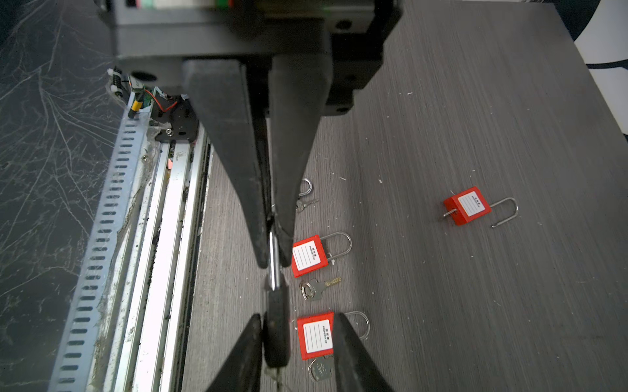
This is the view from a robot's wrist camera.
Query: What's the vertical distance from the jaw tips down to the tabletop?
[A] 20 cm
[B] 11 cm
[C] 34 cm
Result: [A] 20 cm
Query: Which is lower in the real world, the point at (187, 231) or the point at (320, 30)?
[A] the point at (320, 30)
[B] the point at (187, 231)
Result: [B] the point at (187, 231)
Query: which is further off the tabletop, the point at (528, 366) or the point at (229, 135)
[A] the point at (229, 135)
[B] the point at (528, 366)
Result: [A] the point at (229, 135)
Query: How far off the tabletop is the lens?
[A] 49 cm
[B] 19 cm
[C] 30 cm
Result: [C] 30 cm
